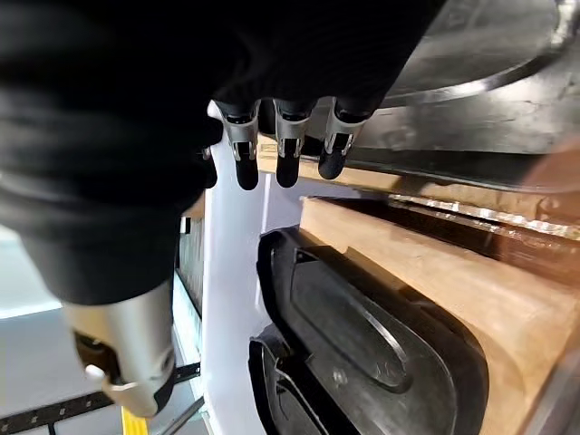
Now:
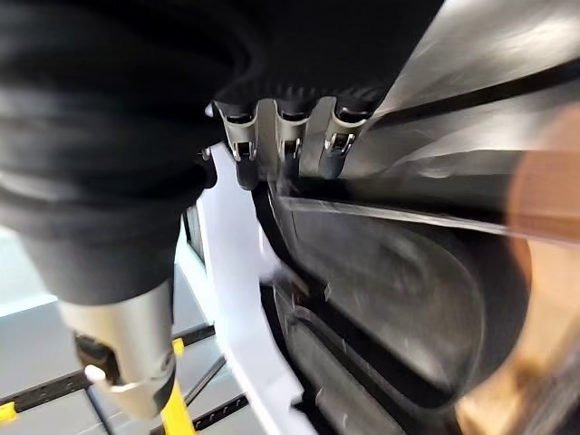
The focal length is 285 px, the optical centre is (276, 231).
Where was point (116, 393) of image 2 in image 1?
on the gripper
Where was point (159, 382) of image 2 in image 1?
on the gripper
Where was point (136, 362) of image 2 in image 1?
on the gripper
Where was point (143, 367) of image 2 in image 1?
on the gripper
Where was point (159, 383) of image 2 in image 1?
on the gripper
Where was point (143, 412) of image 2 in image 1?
on the gripper
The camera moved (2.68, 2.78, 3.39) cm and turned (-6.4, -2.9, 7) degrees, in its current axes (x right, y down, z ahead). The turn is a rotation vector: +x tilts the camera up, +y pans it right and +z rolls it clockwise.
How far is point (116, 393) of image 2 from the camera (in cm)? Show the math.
In image 1: it moves with the camera, so can't triangulate
Estimated depth ≈ 8.1 cm
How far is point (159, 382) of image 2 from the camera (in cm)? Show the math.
In image 1: it moves with the camera, so can't triangulate
Estimated depth ≈ 8.3 cm
